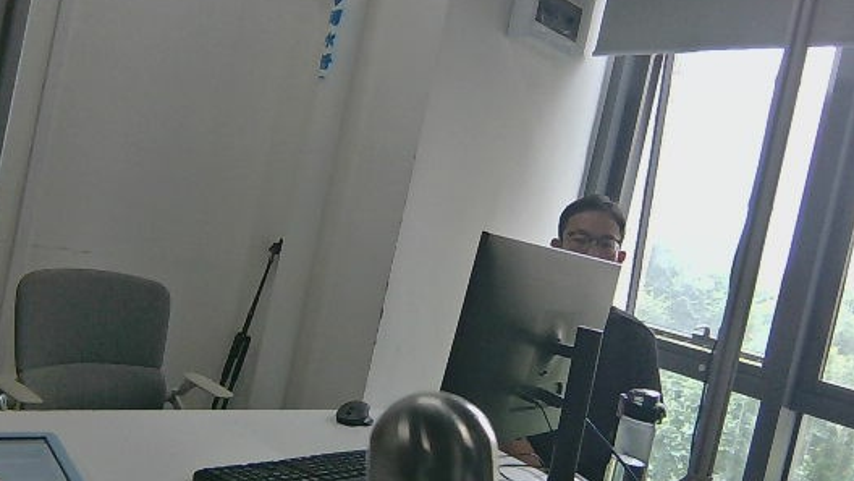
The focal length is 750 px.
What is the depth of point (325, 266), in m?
2.639
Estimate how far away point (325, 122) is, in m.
2.623
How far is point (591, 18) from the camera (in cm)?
289.3
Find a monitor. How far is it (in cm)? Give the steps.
Pixel: (529, 297)
Opposite edges: (500, 443), (551, 248)
Size in pixels = √((551 - 500)² + (443 - 248)²) = 202 px
Real size ≈ 32.1 cm
Depth = focal length · real size / size in pixels = 750 · 32.1 / 202 = 119.2 cm
